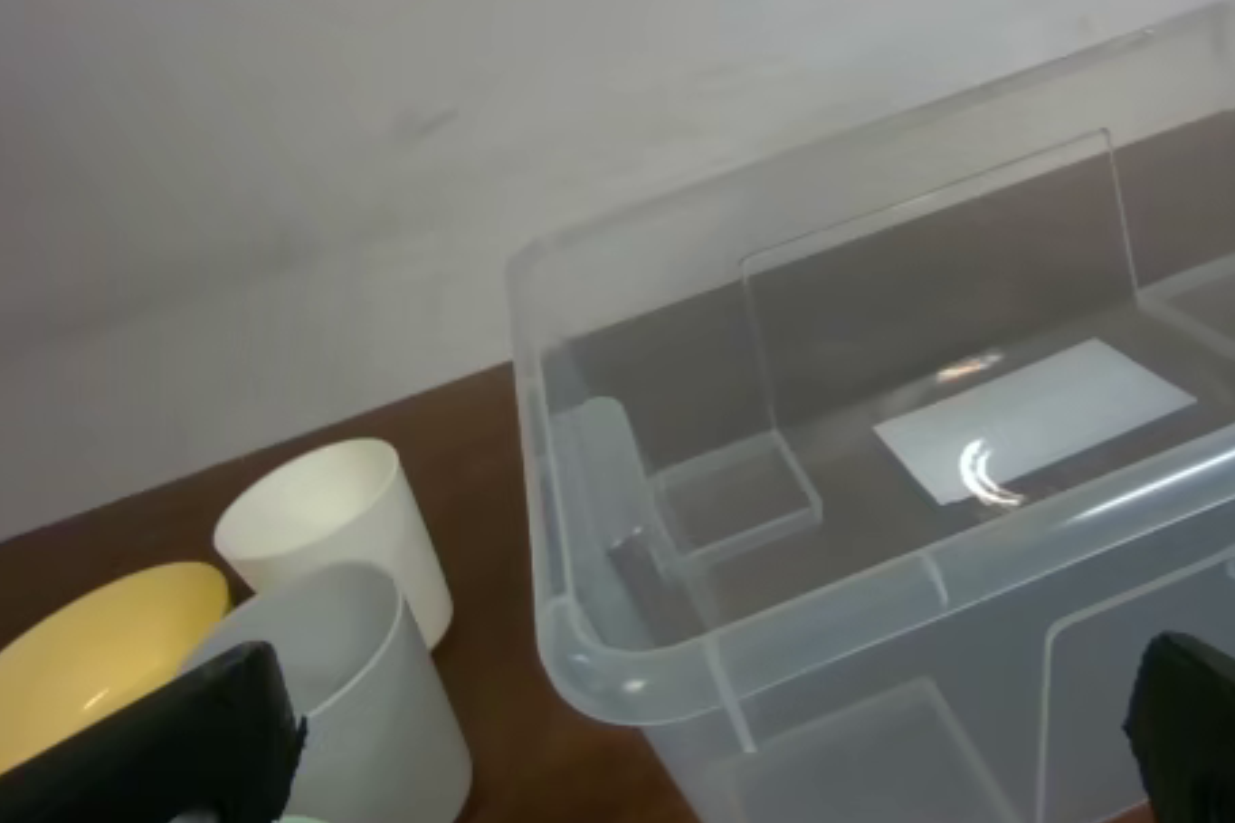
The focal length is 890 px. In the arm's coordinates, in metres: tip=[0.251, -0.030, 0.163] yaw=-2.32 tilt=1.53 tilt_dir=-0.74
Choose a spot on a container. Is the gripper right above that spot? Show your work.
Container: at (1078, 370)
Where the gripper would land: below the image
Offset right in the image ≈ 0.132 m
Offset up in the image ≈ 0.304 m
Image right, in the arm's axes = (cos(yaw), sin(yaw)) = (cos(-2.32), sin(-2.32)) = (-0.681, -0.732)
Image up, in the arm's axes = (-sin(yaw), cos(yaw)) = (0.732, -0.681)
Move = offset right × image right + offset up × image up = 0.132 × (-0.681, -0.732) + 0.304 × (0.732, -0.681) = (0.133, -0.304) m
Target = tip + move = (0.251, -0.030) + (0.133, -0.304) = (0.384, -0.334) m
Length of the move = √(0.133² + (-0.304)²) = 0.332 m
Lined up (within 0.02 m)? 0.332 ≥ 0.02, so no
